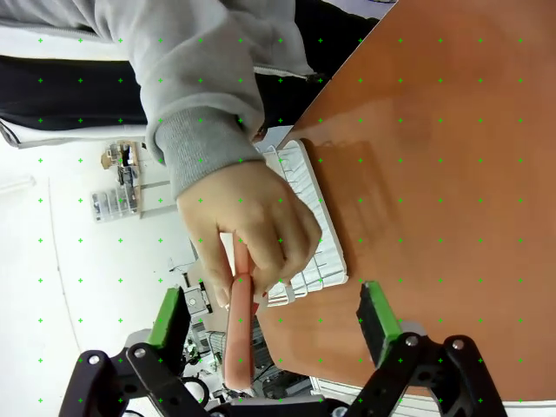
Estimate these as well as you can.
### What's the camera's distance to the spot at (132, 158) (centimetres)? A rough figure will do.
Roughly 446 centimeters from the viewpoint.

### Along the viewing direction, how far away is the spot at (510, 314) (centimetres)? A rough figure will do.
It's roughly 31 centimeters from the lens.

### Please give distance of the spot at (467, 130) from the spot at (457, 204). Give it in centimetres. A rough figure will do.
Roughly 10 centimeters.

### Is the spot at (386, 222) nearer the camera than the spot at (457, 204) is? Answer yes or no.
No

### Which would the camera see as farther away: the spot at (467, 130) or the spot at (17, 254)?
The spot at (17, 254) is further away.

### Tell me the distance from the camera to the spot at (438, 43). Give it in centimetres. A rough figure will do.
Depth: 33 centimeters.

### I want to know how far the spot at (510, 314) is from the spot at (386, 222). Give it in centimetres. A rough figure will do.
Around 25 centimeters.

